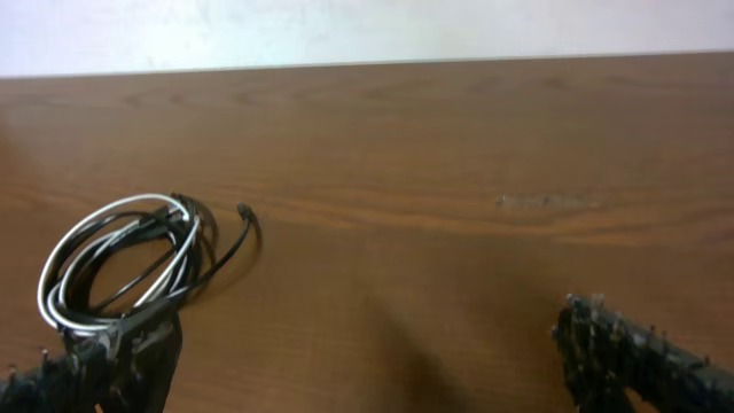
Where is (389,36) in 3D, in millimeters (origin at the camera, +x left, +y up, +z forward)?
(-37, 244, 536)

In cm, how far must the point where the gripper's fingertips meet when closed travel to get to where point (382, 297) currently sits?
16.8

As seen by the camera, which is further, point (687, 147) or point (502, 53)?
point (502, 53)

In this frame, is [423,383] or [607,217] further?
[607,217]

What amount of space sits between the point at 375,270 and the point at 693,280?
0.209m

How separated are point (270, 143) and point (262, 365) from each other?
10.31 inches

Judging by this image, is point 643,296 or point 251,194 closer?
point 643,296

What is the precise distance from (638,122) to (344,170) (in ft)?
0.989

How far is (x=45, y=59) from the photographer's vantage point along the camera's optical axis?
68.4 centimetres

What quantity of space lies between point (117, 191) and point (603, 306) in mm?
453

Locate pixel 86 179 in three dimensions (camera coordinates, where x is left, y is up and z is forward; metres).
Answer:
(0.317, 0.029, 0.421)

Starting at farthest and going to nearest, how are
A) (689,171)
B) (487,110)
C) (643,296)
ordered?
(487,110) > (689,171) > (643,296)

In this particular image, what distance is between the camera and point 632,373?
0.227 feet

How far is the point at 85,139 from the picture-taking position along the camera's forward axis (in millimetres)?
495

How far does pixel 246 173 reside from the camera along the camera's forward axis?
0.390m

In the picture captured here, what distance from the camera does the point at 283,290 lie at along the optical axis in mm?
274

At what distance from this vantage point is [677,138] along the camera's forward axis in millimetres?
348

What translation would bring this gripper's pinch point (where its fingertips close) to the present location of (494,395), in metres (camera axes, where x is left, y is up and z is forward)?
(-0.073, -0.070, 0.110)

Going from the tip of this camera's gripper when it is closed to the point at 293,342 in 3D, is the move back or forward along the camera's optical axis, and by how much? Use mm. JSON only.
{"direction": "forward", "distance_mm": 148}

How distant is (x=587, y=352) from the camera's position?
3.25 inches

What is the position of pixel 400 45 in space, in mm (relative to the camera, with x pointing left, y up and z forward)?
(-54, 233, 541)

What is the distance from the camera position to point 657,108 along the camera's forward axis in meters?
0.388

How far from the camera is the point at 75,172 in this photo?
0.435 m

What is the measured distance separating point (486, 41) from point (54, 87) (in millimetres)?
744

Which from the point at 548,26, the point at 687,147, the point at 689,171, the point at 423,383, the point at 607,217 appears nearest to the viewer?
the point at 423,383

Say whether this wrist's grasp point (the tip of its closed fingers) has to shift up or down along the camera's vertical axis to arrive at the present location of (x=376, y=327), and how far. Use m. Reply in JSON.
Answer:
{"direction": "down", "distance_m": 0.045}

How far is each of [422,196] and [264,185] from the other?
15.7 centimetres
